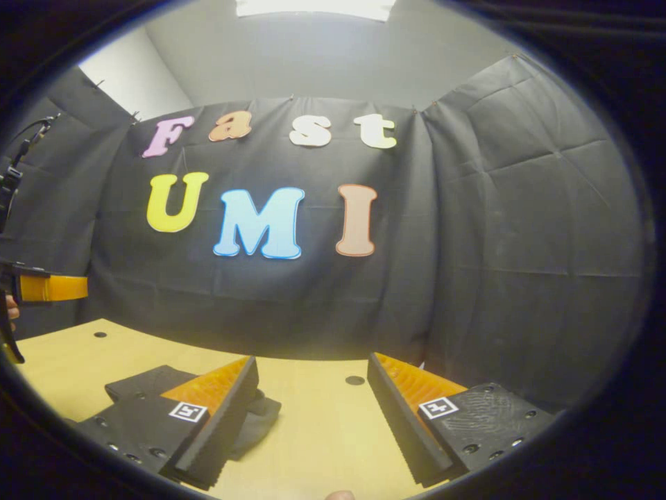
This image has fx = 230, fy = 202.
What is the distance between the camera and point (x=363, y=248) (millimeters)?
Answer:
920 mm
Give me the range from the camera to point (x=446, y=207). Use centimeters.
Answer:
96.7 cm
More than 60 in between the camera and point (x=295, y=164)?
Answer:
no
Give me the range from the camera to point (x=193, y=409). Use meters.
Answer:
0.058 m
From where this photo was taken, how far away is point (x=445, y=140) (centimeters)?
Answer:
97.7 cm
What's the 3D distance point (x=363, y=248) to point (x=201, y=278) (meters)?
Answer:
0.666 m
